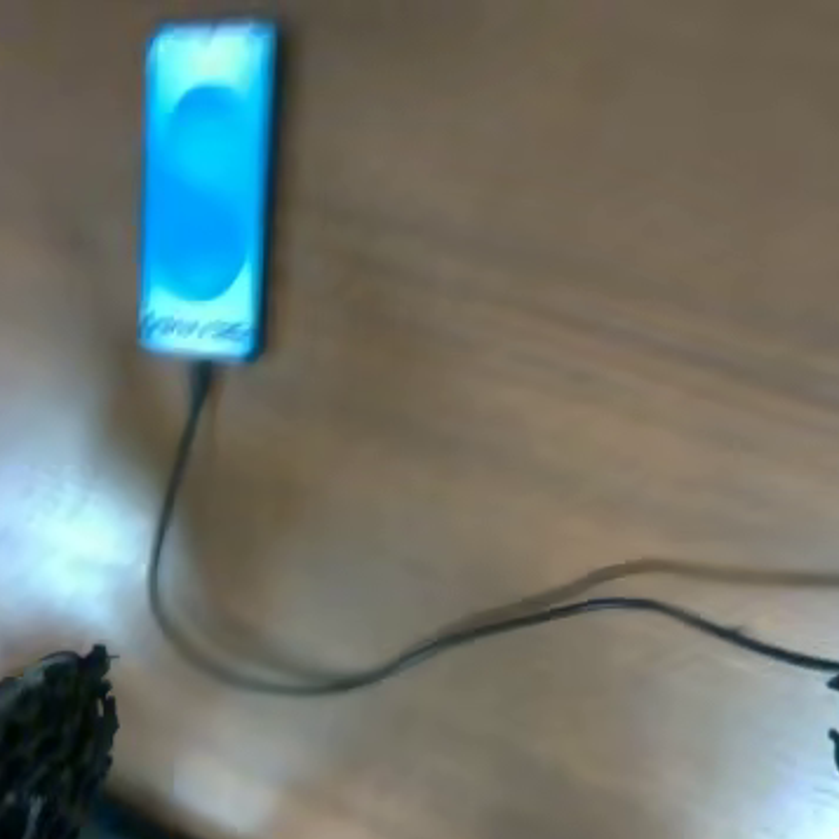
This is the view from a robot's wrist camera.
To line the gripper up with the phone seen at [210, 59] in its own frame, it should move 128 mm to the left and 78 mm up.
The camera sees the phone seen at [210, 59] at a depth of 369 mm.
